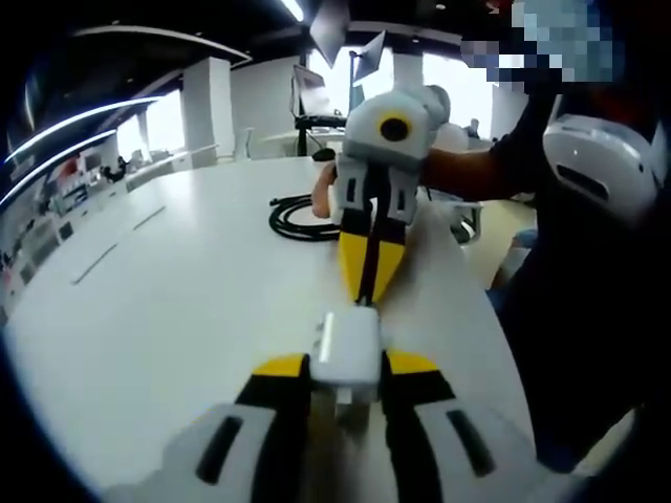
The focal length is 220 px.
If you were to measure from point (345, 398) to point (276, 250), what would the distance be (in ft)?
0.603

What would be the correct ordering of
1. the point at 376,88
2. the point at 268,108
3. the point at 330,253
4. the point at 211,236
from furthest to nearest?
the point at 268,108, the point at 376,88, the point at 211,236, the point at 330,253

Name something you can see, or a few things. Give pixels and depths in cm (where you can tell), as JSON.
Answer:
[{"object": "white table", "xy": [178, 314], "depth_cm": 15.4}, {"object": "white charger adapter", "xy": [347, 346], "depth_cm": 10.0}, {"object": "coiled cable", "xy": [299, 218]}]

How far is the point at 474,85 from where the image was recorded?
310.4cm

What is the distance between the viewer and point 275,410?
0.206 feet

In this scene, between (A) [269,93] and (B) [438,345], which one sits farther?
(A) [269,93]

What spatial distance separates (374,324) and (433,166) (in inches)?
11.54

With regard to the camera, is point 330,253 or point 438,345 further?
point 330,253

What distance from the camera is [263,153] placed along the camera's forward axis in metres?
4.143

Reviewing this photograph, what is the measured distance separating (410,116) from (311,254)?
0.544 ft

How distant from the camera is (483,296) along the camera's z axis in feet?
0.564

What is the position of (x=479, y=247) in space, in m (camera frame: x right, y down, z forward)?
(1.193, -0.037, 1.641)

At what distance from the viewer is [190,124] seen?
3.023 metres

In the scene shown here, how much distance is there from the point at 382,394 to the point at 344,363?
0.088 ft

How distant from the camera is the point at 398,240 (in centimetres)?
18.2

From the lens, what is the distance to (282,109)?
3.914 meters

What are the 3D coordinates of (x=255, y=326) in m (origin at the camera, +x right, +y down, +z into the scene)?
(-0.065, 0.056, 0.152)

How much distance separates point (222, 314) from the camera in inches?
6.26
